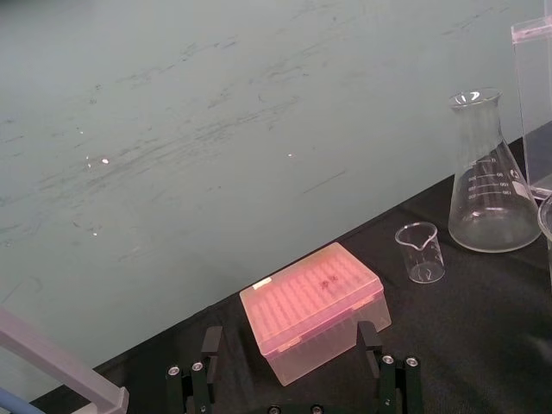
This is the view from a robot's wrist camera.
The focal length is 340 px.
Can I get the width of the small cup, in inches?
approximately 1.3 inches
From this photo, how wide is the pink box, in inches?
approximately 4.5 inches
how far is it the small cup at (420,253) to the pink box at (310,307)
Measure in inches.
approximately 4.5 inches
Give me the depth of the flask. Measure in inches.
approximately 12.1 inches
